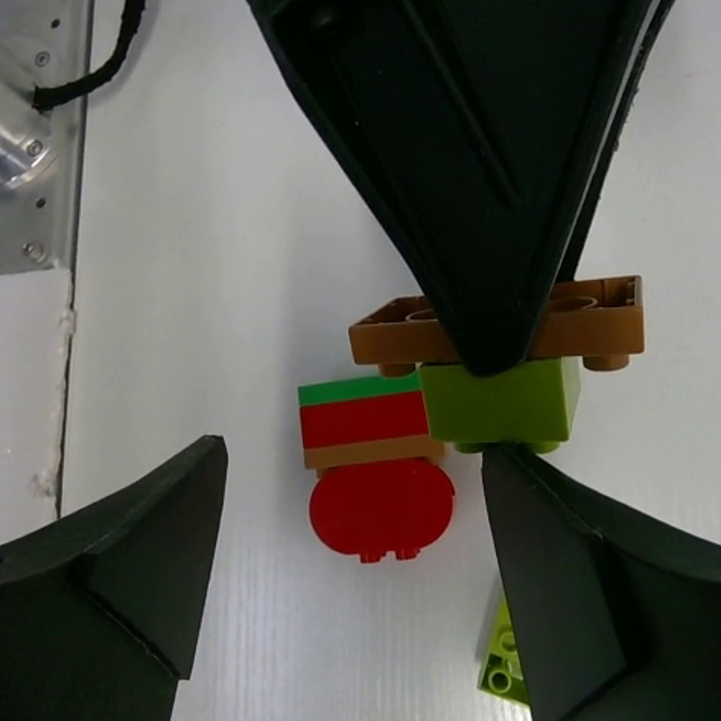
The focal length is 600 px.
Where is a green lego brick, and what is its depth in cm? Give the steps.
Pixel: (522, 405)
Opposite edges: (427, 411), (576, 403)
Size in the image = √((576 − 427)² + (411 − 403)²) = 149 px
Physical size ≈ 3.2 cm
Distance from the camera = focal length × physical size ÷ size in the image = 600 × 3.2 ÷ 149 = 12.9 cm
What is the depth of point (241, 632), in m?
0.29
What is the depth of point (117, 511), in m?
0.10
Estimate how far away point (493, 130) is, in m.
0.10
